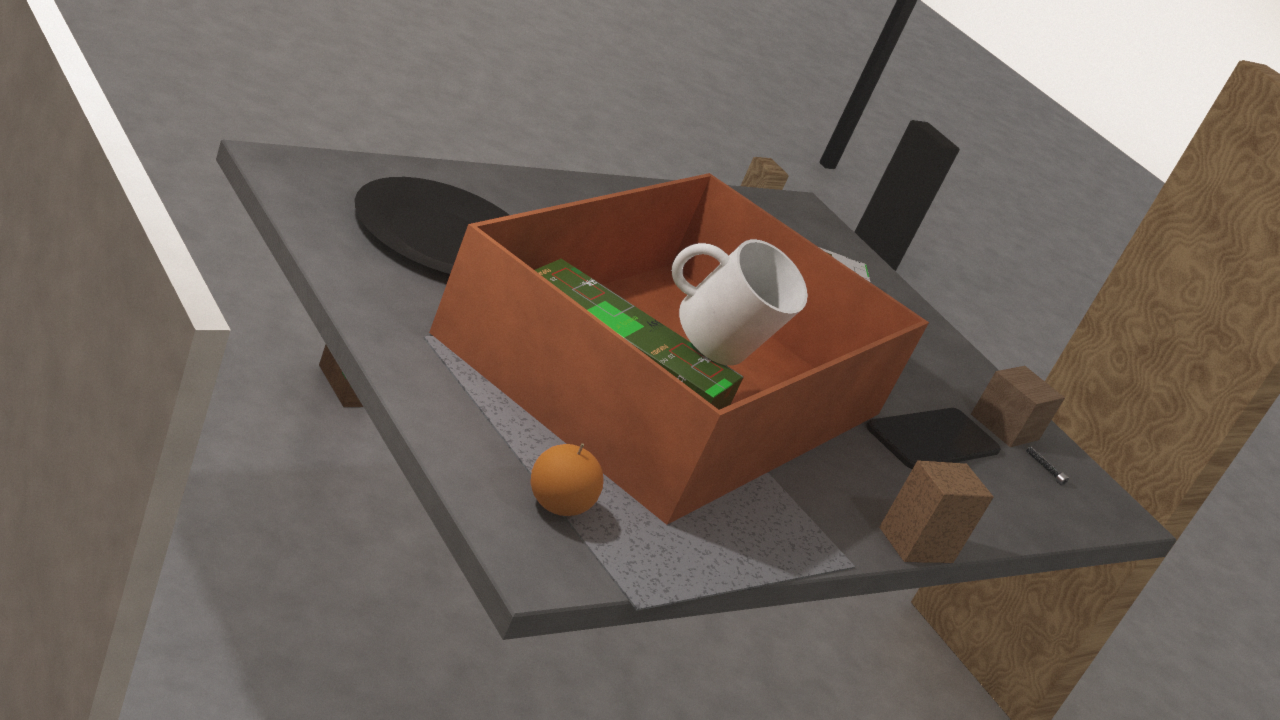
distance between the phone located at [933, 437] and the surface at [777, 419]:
0.31 meters
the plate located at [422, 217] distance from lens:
1.64 meters
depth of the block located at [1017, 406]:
1.70 meters
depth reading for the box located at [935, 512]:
1.40 meters
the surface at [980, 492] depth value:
1.42 meters
